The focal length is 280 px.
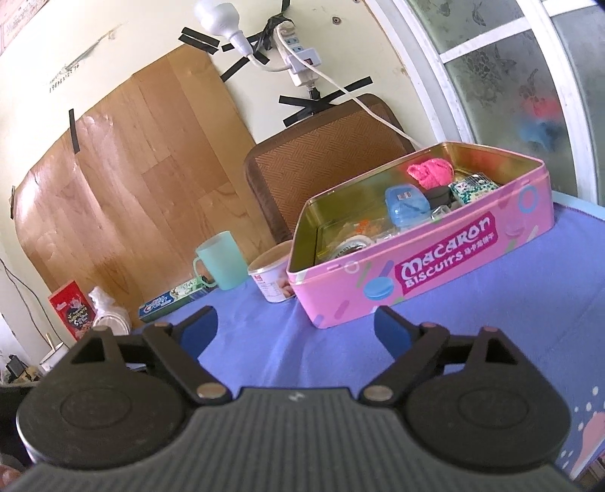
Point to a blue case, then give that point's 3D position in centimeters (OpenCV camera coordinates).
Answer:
(407, 202), at (13.6, -4.8, 32.0)

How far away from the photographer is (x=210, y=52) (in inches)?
20.52

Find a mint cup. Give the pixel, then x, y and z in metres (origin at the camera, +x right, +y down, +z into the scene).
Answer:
(223,260), at (-0.140, 0.037, 0.546)

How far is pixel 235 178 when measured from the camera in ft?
1.993

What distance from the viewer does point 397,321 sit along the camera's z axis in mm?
105

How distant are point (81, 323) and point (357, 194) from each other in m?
0.704

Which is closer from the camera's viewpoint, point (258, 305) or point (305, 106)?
point (258, 305)

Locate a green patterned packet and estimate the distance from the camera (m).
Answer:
[473, 187], 0.310 m

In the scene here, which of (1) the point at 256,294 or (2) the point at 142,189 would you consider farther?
(2) the point at 142,189

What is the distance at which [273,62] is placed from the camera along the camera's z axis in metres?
0.542

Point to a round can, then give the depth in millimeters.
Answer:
[270,277], 372 millimeters

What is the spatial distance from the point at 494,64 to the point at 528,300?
1.512 ft

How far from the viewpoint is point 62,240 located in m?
0.592

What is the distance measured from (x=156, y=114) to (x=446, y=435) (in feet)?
2.273

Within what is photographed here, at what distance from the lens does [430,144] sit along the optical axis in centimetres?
62.0

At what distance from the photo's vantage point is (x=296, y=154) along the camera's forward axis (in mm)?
577

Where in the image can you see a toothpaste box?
(172, 301)

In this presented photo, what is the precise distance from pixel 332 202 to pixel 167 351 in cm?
49.2

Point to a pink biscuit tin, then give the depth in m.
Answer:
(435, 264), 0.236 m

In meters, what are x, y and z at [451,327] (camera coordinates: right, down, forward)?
(0.127, 0.069, 0.195)

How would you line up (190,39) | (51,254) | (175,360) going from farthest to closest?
(51,254)
(190,39)
(175,360)

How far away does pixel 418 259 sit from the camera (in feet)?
0.775

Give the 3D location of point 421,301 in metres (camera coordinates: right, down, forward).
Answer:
(0.121, 0.056, 0.243)
